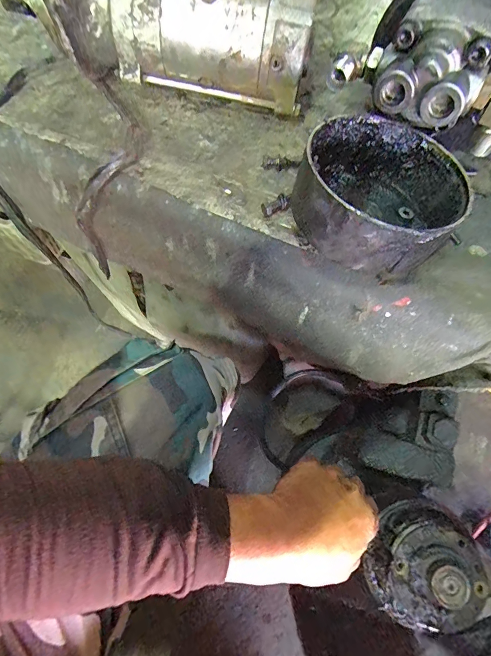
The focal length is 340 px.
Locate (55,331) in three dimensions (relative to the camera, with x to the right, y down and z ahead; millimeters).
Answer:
(-454, 9, 818)

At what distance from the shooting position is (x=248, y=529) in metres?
0.262

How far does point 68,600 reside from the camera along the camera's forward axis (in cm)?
22.2

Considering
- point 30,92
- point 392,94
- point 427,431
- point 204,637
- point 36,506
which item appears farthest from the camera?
point 204,637

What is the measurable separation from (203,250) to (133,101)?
6.62 inches

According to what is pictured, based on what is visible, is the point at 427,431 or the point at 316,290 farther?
the point at 427,431

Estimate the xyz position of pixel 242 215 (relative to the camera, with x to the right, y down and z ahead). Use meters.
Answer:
(-0.003, -0.088, 0.270)

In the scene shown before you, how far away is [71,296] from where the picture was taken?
825 millimetres

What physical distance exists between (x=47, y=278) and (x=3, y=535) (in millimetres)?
738

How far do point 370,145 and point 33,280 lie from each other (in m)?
0.824

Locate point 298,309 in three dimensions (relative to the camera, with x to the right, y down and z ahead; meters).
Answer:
(0.044, -0.016, 0.287)

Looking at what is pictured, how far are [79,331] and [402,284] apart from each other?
0.759 m

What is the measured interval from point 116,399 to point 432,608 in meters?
0.326

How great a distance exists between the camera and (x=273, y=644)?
58.4 cm

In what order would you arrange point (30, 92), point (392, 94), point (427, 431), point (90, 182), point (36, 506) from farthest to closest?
1. point (427, 431)
2. point (30, 92)
3. point (90, 182)
4. point (392, 94)
5. point (36, 506)

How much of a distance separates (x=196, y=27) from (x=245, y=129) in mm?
82

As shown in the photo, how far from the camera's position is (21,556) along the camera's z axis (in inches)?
8.30

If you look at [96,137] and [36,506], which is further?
[96,137]

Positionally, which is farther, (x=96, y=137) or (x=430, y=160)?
(x=96, y=137)

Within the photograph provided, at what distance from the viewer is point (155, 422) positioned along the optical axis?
0.307 m

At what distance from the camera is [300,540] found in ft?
0.886

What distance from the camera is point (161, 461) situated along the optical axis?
0.299m

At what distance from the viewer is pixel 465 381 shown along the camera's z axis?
0.300 metres
